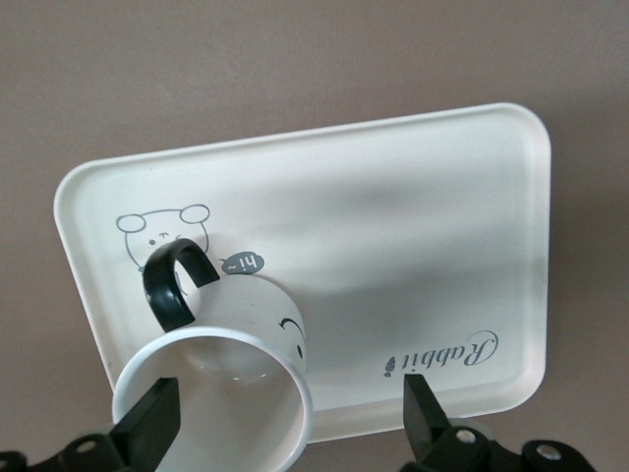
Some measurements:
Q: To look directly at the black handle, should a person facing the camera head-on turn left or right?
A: Right.
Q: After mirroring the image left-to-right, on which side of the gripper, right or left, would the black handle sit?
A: Right.
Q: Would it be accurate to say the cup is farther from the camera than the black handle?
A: Yes.
